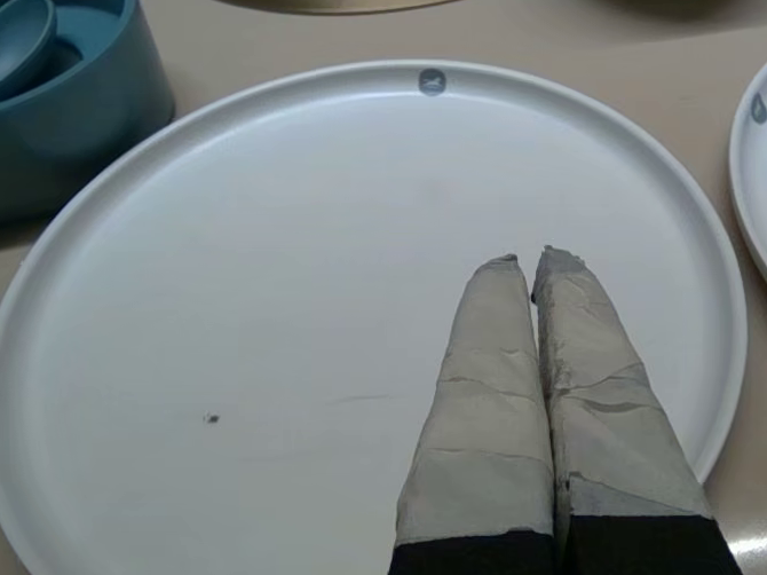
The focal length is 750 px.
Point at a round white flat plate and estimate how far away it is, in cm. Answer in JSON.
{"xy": [222, 276], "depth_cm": 26.7}
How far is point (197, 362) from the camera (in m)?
0.245
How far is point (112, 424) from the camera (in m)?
0.233
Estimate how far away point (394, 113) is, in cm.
31.0
